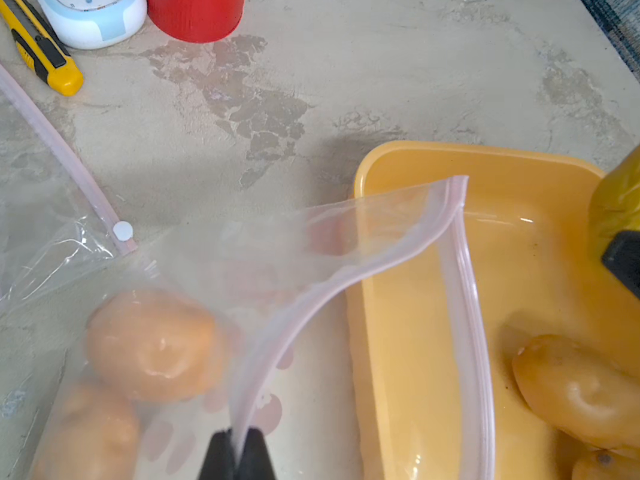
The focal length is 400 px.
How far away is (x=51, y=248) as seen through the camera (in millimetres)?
280

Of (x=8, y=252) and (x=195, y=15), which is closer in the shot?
(x=8, y=252)

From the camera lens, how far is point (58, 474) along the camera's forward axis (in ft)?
0.662

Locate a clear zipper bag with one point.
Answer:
(303, 263)

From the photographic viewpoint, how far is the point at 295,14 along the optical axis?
0.457 m

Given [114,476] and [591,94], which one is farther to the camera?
[591,94]

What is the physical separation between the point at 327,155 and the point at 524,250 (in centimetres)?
20.3

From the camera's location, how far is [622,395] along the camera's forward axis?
32.1cm

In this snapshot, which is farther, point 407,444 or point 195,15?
point 195,15

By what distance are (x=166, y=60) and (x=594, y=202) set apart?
0.356 meters

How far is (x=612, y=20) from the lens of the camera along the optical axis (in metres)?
0.677

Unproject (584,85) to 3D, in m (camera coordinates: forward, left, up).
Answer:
(0.570, -0.315, 0.181)

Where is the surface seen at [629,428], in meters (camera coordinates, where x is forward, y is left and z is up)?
(0.319, -0.198, -0.116)

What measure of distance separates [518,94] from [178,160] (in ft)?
1.342

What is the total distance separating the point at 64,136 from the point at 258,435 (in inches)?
13.12

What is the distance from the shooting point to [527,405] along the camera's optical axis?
1.207 ft

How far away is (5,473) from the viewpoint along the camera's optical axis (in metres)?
0.228

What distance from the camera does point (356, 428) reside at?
319mm
